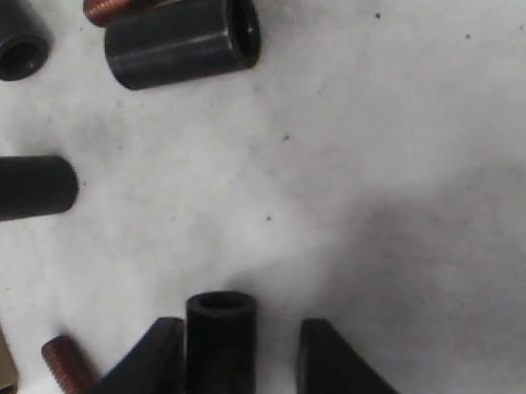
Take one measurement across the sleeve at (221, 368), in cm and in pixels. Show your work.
Real size ≈ 1.6 cm
Opposite edges: (185, 368), (255, 369)
Size in the image = √((255 - 185)² + (369 - 368)²) = 70 px
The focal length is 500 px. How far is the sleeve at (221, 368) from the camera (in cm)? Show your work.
Distance from the camera = focal length · real size / size in the image = 500 · 1.6 / 70 = 11.4 cm
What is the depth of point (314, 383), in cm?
10.5
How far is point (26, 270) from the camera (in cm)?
16.2
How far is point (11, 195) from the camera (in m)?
0.13
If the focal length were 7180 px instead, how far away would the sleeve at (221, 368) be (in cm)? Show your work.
Distance from the camera = focal length · real size / size in the image = 7180 · 1.6 / 70 = 164.1 cm
